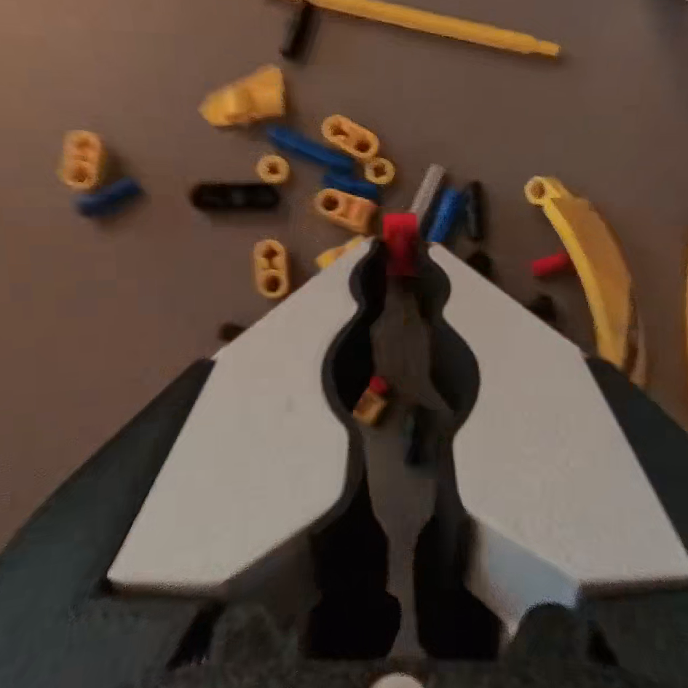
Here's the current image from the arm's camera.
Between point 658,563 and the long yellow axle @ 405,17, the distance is 0.151 m.
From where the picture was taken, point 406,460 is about 0.158 m away.
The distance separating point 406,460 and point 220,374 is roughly 0.076 m.
